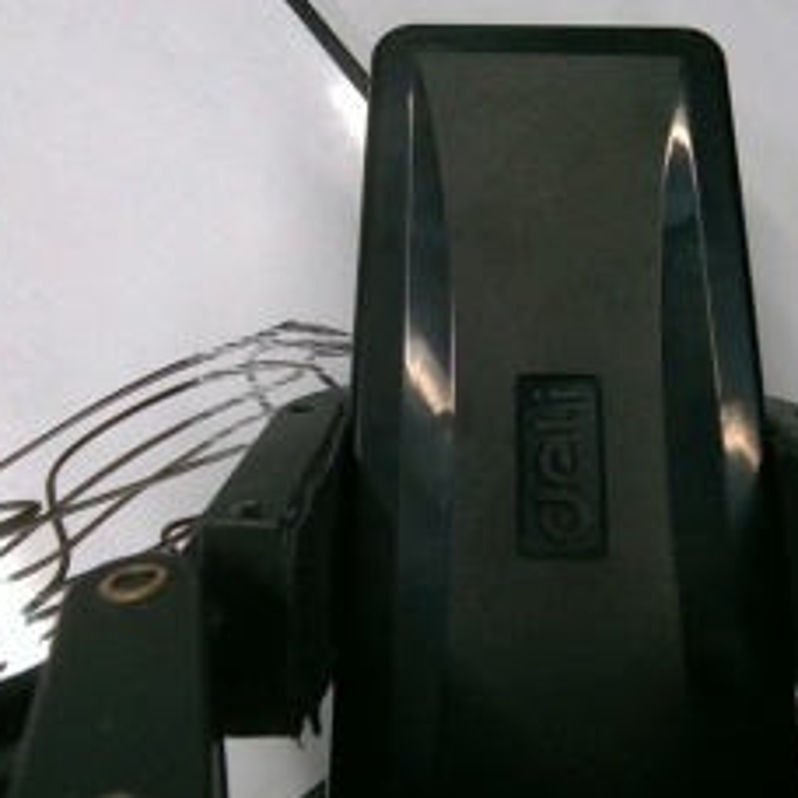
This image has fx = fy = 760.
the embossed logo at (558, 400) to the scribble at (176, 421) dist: 7 cm
